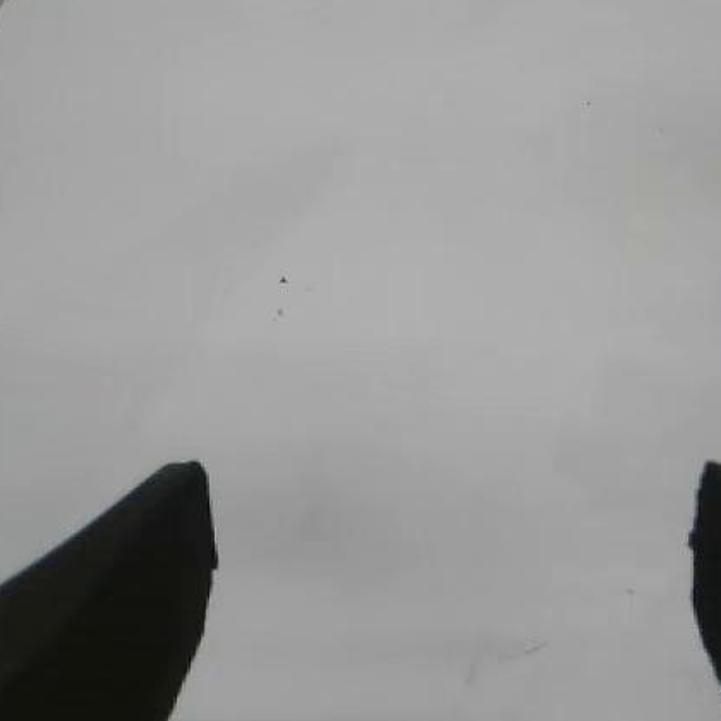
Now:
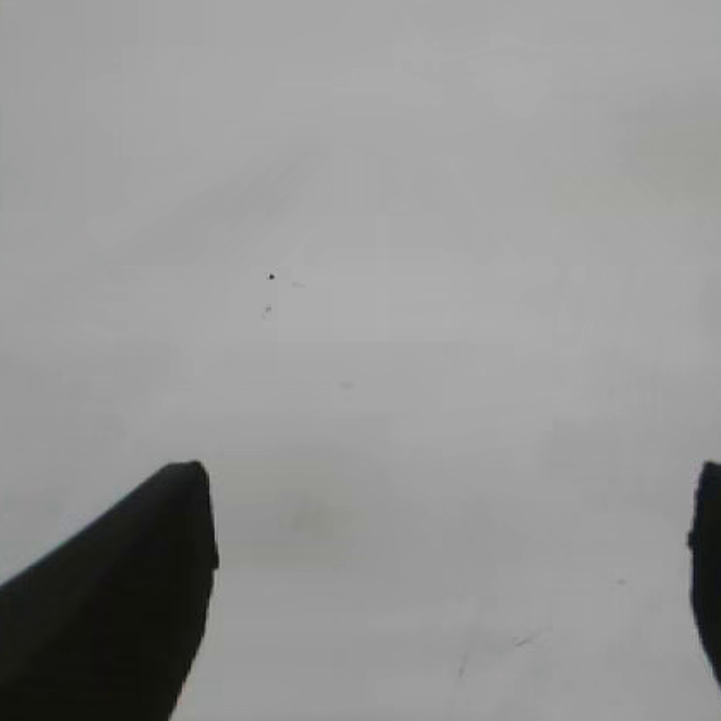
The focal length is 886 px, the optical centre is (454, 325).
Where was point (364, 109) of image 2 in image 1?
[377, 112]
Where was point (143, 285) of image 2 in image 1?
[153, 285]
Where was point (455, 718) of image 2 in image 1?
out of view
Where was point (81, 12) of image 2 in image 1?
[96, 13]
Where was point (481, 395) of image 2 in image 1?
[490, 400]
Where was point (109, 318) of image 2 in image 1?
[119, 317]
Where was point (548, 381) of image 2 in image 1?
[557, 387]
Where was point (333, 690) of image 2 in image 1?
[338, 694]
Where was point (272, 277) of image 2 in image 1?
[284, 281]
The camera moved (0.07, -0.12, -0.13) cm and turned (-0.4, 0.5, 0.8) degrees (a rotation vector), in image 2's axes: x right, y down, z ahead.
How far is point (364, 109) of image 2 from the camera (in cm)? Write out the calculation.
Same point in image 1: (377, 112)
Lens distortion: small
Without the rotation = (377, 112) rotated by (0.4, -0.5, -0.8) degrees = (366, 106)
Parallax in y = 106 − 109 = -3 px, too small to triangulate
Estimated depth ≈ 53.2 cm
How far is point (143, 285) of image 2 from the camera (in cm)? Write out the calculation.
Same point in image 1: (153, 285)
Lens distortion: small
Without the rotation = (153, 285) rotated by (0.4, -0.5, -0.8) degrees = (144, 283)
Parallax in y = 283 − 285 = -2 px, too small to triangulate
Estimated depth ≈ 45.3 cm
